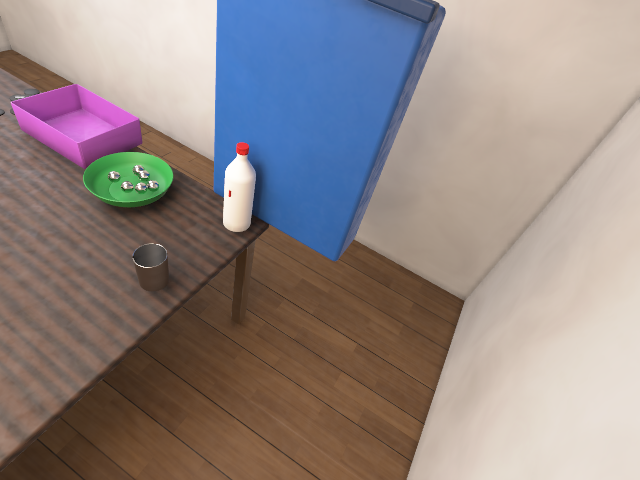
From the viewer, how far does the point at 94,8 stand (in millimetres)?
2705

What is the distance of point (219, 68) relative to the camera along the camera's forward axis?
1.228m

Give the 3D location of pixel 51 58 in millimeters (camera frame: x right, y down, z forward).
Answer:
(-2385, -1612, 3289)

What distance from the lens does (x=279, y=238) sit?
100.84 inches

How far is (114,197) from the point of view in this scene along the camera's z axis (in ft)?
4.794

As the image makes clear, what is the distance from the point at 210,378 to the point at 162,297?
772 millimetres

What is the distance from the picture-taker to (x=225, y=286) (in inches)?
86.44

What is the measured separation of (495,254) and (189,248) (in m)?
1.757

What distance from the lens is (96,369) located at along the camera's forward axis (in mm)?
1019

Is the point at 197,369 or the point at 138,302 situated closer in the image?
the point at 138,302

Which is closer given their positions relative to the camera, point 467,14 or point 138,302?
point 138,302

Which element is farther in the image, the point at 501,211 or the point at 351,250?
the point at 351,250

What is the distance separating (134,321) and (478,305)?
179.1 centimetres

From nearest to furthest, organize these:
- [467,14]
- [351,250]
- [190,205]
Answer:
[190,205], [467,14], [351,250]

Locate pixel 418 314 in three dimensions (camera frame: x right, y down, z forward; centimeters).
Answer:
(62.9, 47.6, 236.5)

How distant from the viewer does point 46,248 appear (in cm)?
124.6

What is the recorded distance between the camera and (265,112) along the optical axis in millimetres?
1236

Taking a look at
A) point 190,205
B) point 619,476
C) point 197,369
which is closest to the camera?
point 619,476

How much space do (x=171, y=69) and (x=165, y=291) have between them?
2.082 meters

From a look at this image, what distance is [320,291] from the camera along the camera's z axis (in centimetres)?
232.2

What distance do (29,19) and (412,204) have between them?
355.4 cm

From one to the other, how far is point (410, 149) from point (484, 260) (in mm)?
830

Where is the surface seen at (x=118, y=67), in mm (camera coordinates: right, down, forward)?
(-1594, -1364, 2929)
